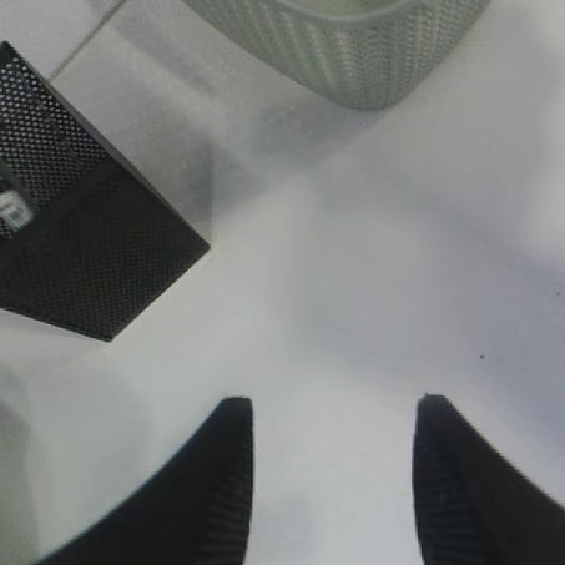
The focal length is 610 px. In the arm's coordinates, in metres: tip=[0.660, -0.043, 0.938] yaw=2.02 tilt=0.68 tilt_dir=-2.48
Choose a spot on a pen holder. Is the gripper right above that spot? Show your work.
Pen holder: pixel (105, 246)
Where the gripper would land: (389, 454)
Gap right in the picture ≈ -0.108 m
Gap up in the picture ≈ 0.080 m
Picture right, in the arm's axes = (cos(yaw), sin(yaw)) = (cos(2.02), sin(2.02)) = (-0.434, 0.901)
Picture up, in the arm's axes = (-sin(yaw), cos(yaw)) = (-0.901, -0.434)
Move = gap right * picture right + gap up * picture up = -0.108 * (-0.434, 0.901) + 0.080 * (-0.901, -0.434) = (-0.025, -0.132) m
Goal = tip + move = (0.660, -0.043) + (-0.025, -0.132) = (0.635, -0.175) m
Length of the move = sqrt((-0.025)^2 + (-0.132)^2) = 0.134 m
Lined up (within 0.02 m)? 0.134 >= 0.02, so no
